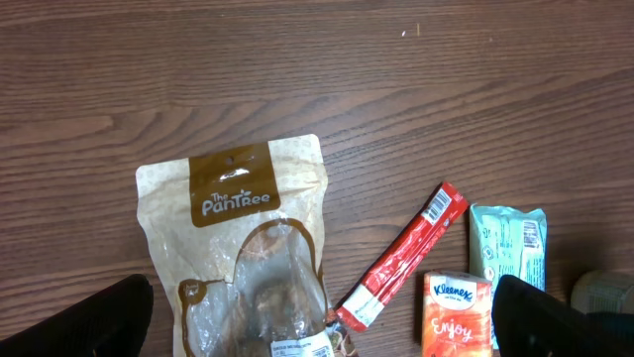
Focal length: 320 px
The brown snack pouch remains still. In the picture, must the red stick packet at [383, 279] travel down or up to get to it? Up.
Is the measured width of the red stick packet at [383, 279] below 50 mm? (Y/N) Y.
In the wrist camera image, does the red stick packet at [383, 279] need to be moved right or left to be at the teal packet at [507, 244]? Right.
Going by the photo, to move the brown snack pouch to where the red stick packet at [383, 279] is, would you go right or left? Right.
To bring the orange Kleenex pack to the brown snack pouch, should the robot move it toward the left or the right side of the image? Left.
